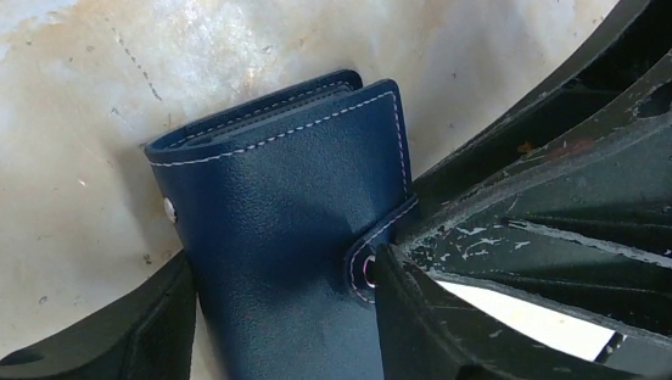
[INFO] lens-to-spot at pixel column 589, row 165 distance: 13.3 centimeters
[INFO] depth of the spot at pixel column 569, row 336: 25.7 centimeters
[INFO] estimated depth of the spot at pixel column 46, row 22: 12.1 centimeters
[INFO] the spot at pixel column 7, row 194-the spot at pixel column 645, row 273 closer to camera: the spot at pixel column 7, row 194
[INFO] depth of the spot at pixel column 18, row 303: 12.8 centimeters
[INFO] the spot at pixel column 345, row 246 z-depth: 15.1 centimeters
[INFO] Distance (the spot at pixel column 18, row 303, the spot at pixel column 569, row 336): 23.4 centimeters
